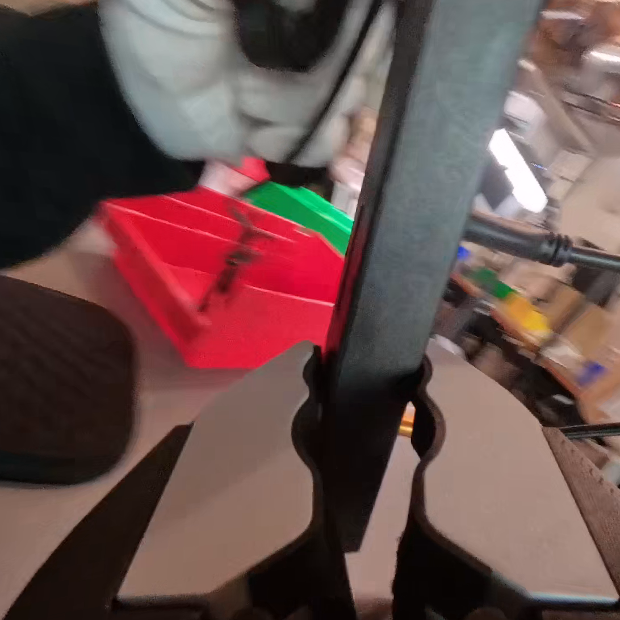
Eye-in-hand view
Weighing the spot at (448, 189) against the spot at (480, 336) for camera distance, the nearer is the spot at (448, 189).
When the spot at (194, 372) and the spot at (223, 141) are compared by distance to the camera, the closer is the spot at (223, 141).
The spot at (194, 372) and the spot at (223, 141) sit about 26 cm from each other.
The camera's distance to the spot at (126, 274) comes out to 51 cm.
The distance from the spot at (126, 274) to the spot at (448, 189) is 47 cm.
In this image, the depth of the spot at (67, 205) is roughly 25 cm.
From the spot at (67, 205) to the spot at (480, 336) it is 268 cm.
